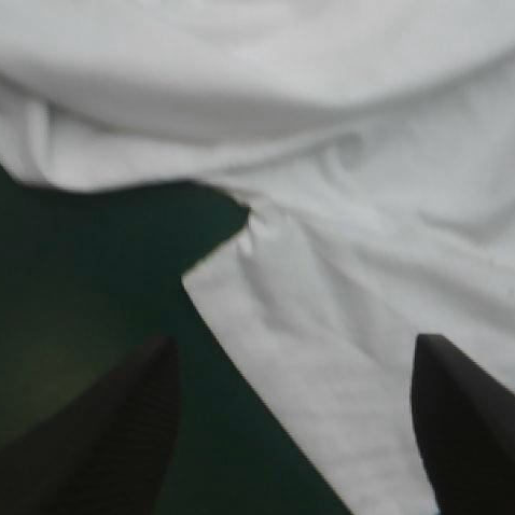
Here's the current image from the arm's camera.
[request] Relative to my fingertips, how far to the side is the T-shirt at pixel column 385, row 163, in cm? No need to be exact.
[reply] right by 5 centimetres
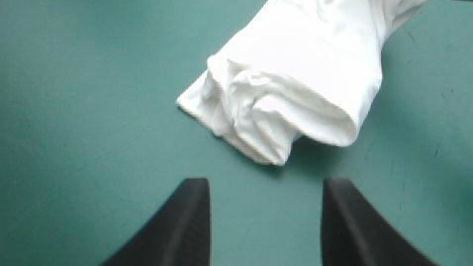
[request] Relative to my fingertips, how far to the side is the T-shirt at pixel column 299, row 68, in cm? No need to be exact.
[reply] right by 3 centimetres
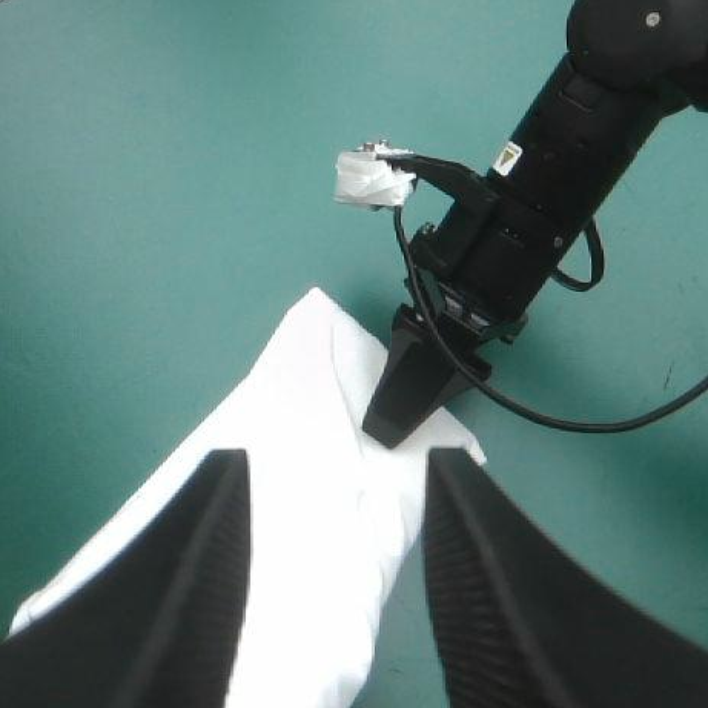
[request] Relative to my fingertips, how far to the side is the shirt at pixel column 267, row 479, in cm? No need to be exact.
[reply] left by 4 centimetres
